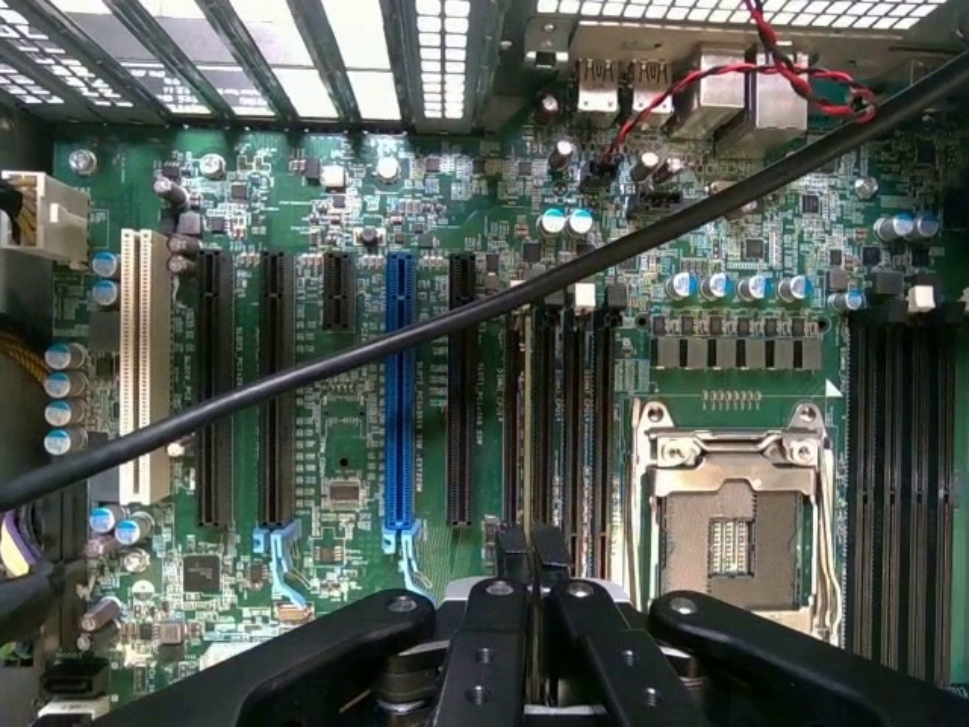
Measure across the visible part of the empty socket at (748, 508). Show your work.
Physical size ≈ 6.1 cm
Opposite edges: (651, 507), (818, 509)
Size in pixels = sqrt((818 - 651)^2 + (509 - 507)^2) = 167 px
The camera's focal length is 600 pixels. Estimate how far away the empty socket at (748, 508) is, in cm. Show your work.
Distance = focal length * physical size / size in pixels = 600 * 6.1 / 167 = 21.9 cm
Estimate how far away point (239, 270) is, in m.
0.20
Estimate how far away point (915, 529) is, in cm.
21.3
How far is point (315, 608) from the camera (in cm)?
20.3
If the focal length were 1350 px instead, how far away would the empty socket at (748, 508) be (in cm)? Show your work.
Distance = focal length * physical size / size in pixels = 1350 * 6.1 / 167 = 49.3 cm
